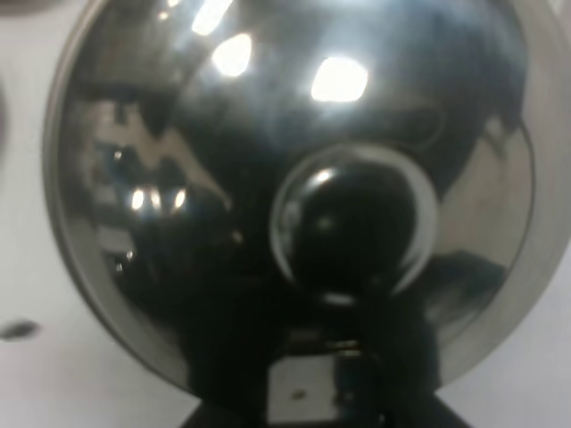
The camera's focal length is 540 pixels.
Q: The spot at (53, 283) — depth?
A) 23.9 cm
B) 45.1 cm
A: A
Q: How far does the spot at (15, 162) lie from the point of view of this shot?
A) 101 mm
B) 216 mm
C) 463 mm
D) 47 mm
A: B
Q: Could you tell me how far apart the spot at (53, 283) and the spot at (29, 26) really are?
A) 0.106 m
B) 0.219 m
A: A
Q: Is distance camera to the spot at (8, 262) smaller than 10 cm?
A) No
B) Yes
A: A
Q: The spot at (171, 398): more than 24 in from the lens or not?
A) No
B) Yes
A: A
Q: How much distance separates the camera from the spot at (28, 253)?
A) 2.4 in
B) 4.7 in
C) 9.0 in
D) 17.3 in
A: C
